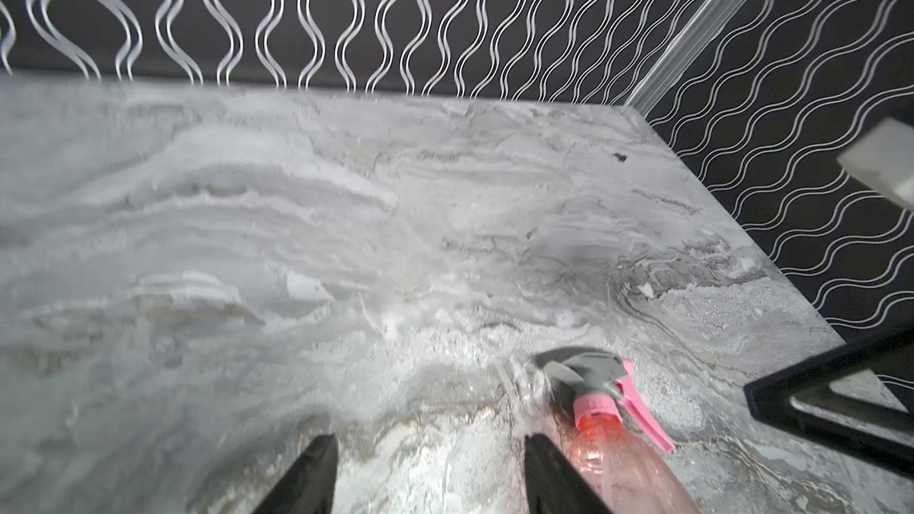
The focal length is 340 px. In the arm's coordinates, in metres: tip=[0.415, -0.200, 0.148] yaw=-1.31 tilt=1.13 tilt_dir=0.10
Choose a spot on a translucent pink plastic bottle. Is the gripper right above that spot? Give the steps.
Translucent pink plastic bottle: at (617, 463)
Spot straight below the gripper: (358, 496)
Gap right in the image ≈ 0.173 m
Gap up in the image ≈ 0.020 m
Image right, in the arm's axes = (cos(yaw), sin(yaw)) = (cos(-1.31), sin(-1.31)) = (0.258, -0.966)
Image up, in the arm's axes = (-sin(yaw), cos(yaw)) = (0.966, 0.258)
Move = gap right × image right + gap up × image up = 0.173 × (0.258, -0.966) + 0.020 × (0.966, 0.258) = (0.064, -0.162) m
Goal = tip + move = (0.415, -0.200) + (0.064, -0.162) = (0.479, -0.362) m
Length of the move = √(0.064² + (-0.162)²) = 0.174 m
Lined up (within 0.02 m)? 0.174 ≥ 0.02, so no
